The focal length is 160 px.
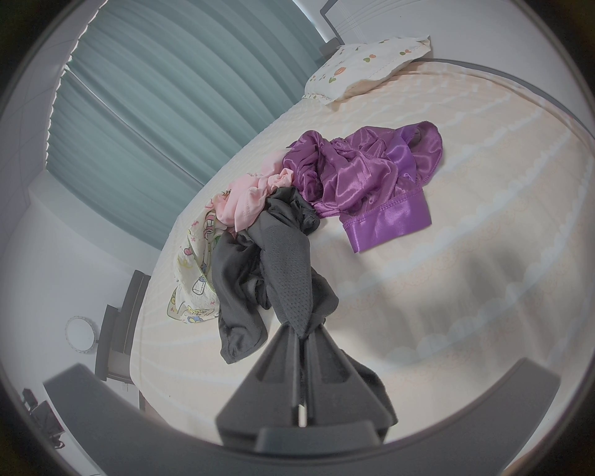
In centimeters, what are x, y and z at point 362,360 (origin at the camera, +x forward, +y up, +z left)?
(11.4, -10.7, -5.7)

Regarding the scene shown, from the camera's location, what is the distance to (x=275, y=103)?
3.569ft

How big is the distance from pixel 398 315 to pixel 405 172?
15.6 cm

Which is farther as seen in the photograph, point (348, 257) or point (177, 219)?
point (177, 219)

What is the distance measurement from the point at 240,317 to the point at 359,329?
14.5 cm

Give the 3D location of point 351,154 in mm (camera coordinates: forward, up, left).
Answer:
(196, 114, -74)

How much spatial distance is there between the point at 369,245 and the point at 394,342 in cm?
9.5

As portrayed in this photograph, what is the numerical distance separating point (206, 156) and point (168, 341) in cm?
154.8

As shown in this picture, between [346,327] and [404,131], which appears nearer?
[346,327]

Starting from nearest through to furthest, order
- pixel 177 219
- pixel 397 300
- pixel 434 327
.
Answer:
pixel 434 327 → pixel 397 300 → pixel 177 219

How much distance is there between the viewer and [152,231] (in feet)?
6.220

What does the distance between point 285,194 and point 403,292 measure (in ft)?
0.623

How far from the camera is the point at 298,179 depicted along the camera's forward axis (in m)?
0.221

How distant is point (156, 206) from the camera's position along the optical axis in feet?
5.301

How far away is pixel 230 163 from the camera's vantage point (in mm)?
982

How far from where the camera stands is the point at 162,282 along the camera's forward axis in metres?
0.640

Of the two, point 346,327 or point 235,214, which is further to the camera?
point 235,214

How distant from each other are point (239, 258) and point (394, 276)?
7.12 inches

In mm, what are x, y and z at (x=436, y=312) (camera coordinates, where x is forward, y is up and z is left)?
(99, -60, -114)

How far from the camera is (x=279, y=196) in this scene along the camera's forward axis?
22.6 cm

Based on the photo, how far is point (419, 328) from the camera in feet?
0.332

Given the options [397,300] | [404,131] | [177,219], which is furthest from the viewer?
[177,219]

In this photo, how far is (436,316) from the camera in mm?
97
